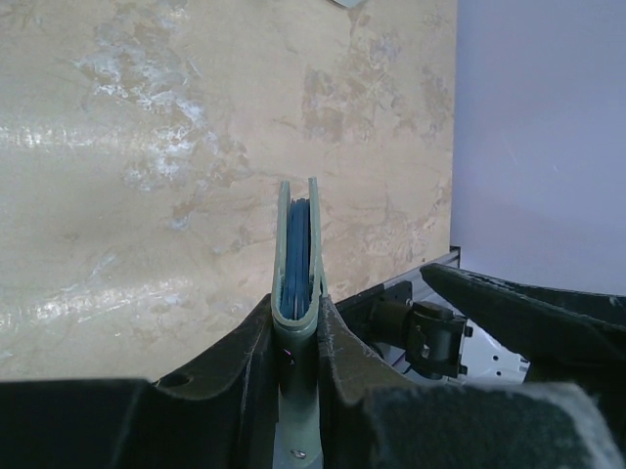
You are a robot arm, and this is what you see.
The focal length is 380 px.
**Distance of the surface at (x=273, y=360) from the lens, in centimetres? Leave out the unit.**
10.6

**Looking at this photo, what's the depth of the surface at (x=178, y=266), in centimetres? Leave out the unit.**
34.8

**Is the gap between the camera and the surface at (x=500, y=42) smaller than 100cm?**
yes

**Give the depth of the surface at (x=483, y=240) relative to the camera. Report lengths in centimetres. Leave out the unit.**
73.7

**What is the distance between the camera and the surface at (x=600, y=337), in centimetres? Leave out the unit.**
14.7

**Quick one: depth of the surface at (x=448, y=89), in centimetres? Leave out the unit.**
68.1

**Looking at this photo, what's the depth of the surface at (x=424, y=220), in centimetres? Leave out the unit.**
67.1

